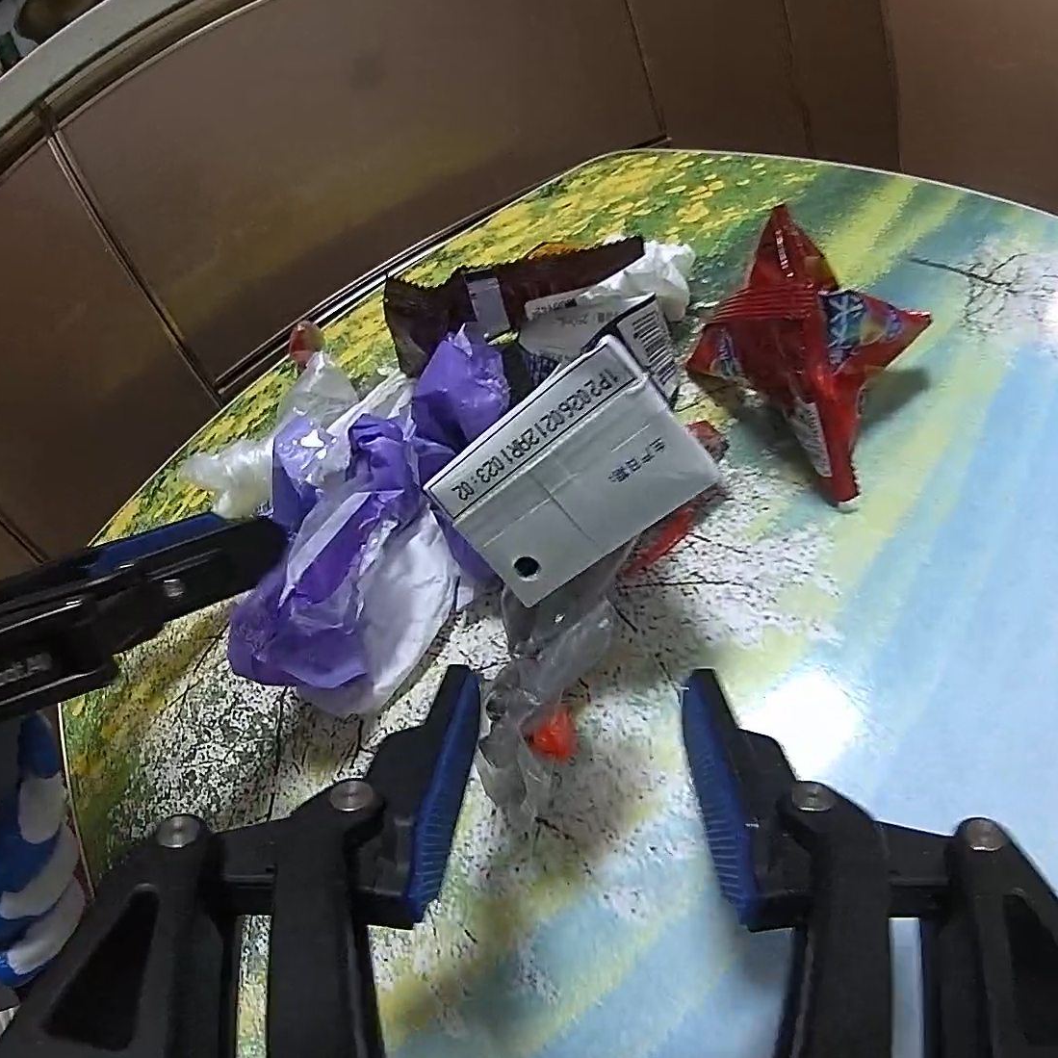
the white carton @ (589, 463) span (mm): 51
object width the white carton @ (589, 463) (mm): 35
